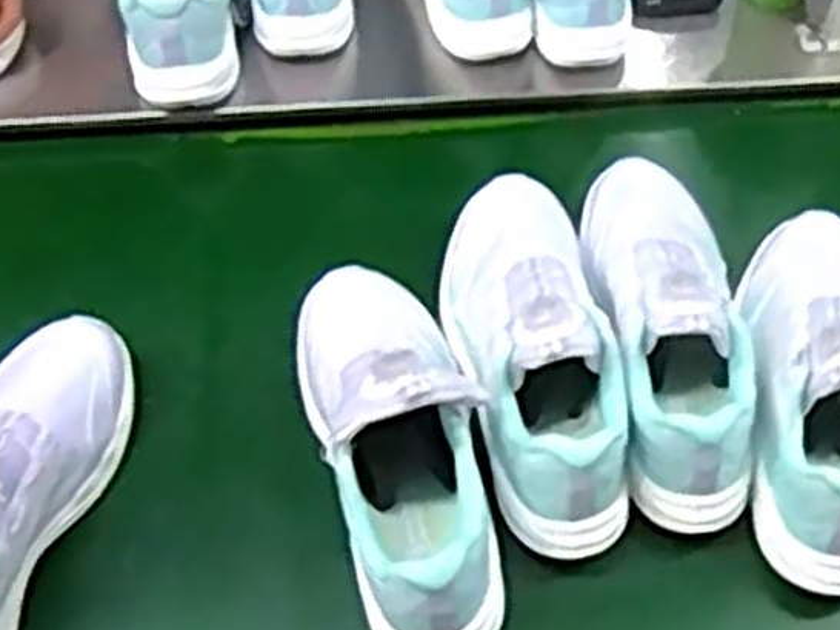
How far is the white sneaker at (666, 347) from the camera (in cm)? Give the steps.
Opposite edges: (635, 157), (714, 534)
True size parallel to the image plane: about 24.9 cm
Size in pixels = sqrt((714 - 635)^2 + (534 - 157)^2) = 385 px
Focal length: about 1190 px
Distance from the camera = focal length * true size / size in pixels = 1190 * 24.9 / 385 = 77.0 cm
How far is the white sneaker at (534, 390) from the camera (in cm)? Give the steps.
Opposite edges: (484, 183), (603, 553)
True size parallel to the image plane: about 24.4 cm
Size in pixels = sqrt((603 - 484)^2 + (553 - 183)^2) = 389 px
Distance from the camera = focal length * true size / size in pixels = 1190 * 24.4 / 389 = 74.6 cm
